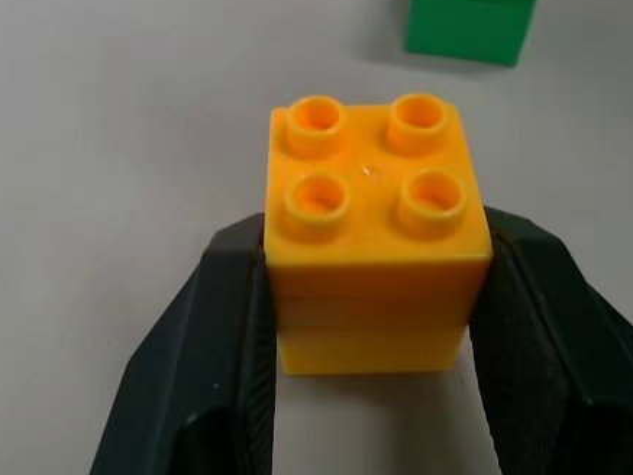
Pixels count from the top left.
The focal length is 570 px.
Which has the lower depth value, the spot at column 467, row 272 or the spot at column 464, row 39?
The spot at column 467, row 272, by the look of it.
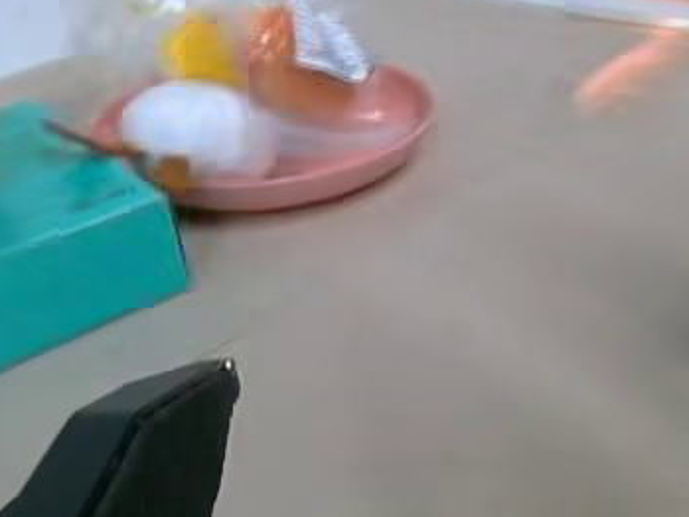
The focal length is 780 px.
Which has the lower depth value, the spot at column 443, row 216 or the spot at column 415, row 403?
The spot at column 415, row 403, by the look of it.
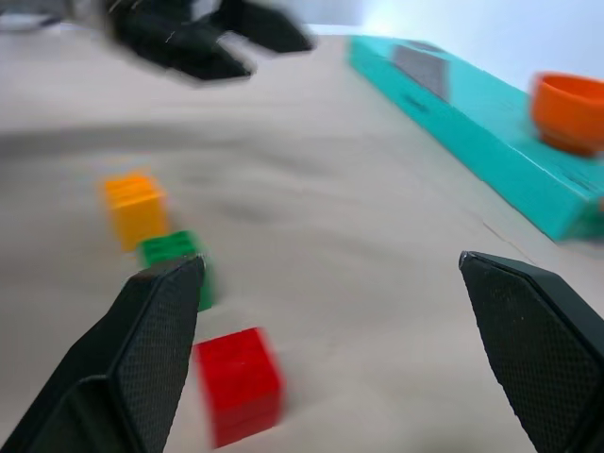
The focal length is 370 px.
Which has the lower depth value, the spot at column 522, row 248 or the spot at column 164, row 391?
The spot at column 164, row 391, by the look of it.
